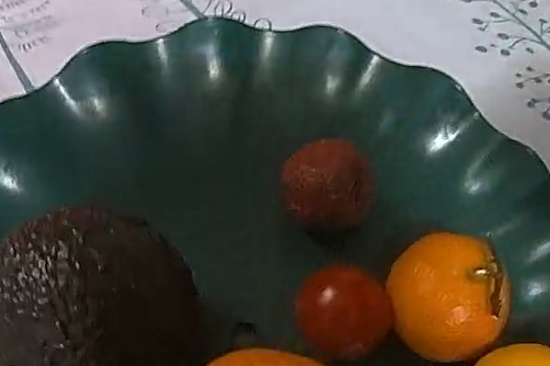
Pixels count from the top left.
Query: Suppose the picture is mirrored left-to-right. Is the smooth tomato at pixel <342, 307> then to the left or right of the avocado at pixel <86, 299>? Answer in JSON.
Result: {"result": "left"}
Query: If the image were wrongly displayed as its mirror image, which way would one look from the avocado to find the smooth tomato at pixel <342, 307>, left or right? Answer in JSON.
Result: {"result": "left"}
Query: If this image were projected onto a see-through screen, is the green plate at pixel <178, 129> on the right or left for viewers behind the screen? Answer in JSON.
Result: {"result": "right"}
